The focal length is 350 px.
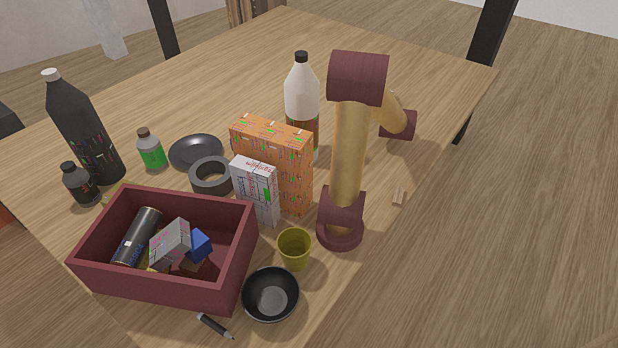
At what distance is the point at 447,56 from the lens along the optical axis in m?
1.422

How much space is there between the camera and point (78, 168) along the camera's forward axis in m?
0.833

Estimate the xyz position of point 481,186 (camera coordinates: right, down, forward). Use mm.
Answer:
(1063, 79, 2170)

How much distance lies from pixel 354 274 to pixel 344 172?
23.6cm

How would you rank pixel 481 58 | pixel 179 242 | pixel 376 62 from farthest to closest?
1. pixel 481 58
2. pixel 179 242
3. pixel 376 62

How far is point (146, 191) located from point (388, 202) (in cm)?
57.1

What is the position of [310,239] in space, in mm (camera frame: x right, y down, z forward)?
(2, 137, 731)

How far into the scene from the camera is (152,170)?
96.1 centimetres

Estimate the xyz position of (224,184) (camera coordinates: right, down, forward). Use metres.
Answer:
(-0.212, 0.027, 0.883)

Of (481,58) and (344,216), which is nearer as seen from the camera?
(344,216)

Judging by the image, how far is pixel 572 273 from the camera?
1764 millimetres

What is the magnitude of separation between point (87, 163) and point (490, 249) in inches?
72.91

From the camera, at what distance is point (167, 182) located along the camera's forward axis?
941mm

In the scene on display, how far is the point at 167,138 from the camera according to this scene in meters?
1.068

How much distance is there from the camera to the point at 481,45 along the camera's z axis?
1.964 metres

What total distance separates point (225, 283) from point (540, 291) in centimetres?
169.8

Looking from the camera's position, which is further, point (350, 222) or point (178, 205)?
point (178, 205)

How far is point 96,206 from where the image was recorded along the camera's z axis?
88.3 cm

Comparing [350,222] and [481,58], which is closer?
[350,222]

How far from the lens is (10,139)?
3.491ft

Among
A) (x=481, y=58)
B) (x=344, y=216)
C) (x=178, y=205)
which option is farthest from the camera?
(x=481, y=58)

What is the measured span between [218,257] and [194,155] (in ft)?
1.165

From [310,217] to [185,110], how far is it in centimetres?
60.5
